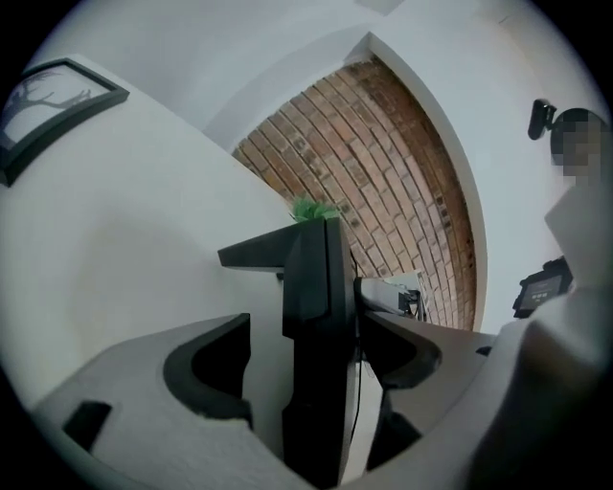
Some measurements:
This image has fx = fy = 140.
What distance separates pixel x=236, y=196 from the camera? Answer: Approx. 21.8 centimetres.
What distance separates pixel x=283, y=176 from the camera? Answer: Approx. 57.3 centimetres.
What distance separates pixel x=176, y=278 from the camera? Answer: Approx. 9.0 centimetres.
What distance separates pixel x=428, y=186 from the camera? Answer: Approx. 50.8 centimetres.
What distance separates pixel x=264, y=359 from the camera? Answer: Approx. 11.7 centimetres.
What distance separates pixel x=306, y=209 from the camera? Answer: Approx. 40.5 centimetres.
